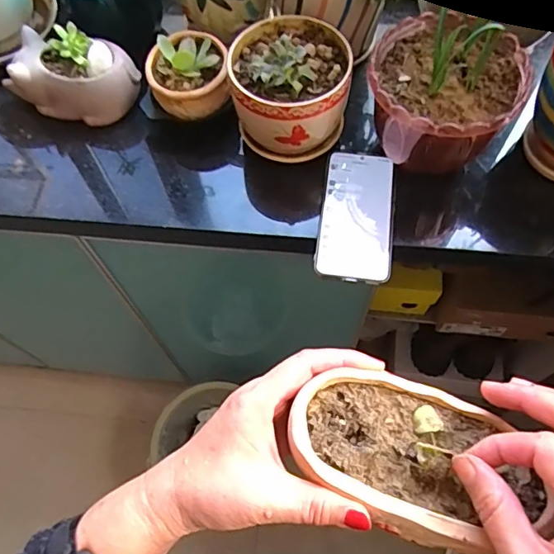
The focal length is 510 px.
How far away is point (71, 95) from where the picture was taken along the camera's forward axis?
58.1 cm

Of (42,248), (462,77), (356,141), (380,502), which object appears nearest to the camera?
(380,502)

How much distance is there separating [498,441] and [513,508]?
0.03m

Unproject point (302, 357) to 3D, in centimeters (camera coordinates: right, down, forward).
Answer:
(1.5, 4.8, 30.0)

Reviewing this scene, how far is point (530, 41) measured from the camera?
22.56 inches

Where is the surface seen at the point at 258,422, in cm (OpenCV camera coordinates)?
(-1.0, 8.1, 28.5)

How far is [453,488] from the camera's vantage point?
10.70 inches

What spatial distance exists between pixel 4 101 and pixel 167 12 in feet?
0.79

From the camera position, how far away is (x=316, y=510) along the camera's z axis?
26.4cm

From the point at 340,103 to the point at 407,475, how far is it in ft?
1.21

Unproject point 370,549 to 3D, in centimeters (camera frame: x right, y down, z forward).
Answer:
(33.6, 98.3, 183.3)

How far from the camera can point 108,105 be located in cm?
59.2

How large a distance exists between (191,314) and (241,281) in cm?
15.4

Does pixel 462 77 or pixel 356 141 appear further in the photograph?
pixel 356 141

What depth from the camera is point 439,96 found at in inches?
18.54

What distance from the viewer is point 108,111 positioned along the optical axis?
1.958 ft

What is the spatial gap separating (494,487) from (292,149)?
0.39 meters

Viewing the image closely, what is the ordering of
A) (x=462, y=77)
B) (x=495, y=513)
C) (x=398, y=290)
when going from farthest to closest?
(x=398, y=290)
(x=462, y=77)
(x=495, y=513)

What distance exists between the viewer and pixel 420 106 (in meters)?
0.47

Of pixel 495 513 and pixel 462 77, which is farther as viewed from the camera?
pixel 462 77

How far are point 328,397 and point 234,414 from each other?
54 mm

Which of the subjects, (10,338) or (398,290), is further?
(10,338)

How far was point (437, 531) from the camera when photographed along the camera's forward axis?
0.26 metres
